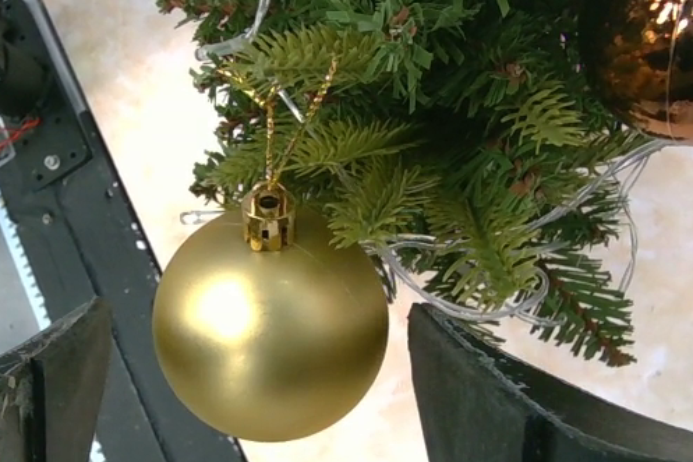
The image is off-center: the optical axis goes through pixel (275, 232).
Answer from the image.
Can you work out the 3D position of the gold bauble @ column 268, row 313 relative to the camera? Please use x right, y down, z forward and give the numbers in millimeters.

(-1, 17, 127)

